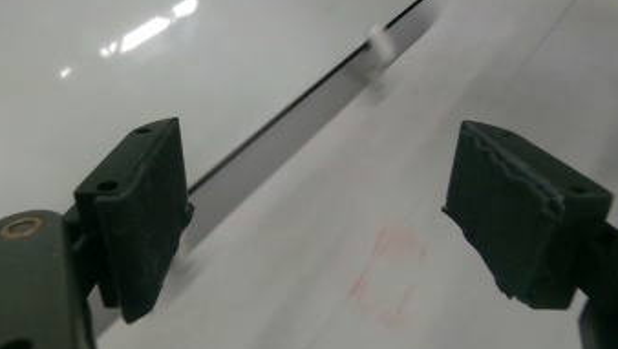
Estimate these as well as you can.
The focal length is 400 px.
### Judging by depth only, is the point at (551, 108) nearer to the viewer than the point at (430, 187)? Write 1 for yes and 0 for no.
0

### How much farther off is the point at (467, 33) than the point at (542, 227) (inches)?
9.3 inches

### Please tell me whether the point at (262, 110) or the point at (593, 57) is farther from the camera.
the point at (593, 57)

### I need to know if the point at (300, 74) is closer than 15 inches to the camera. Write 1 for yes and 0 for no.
1

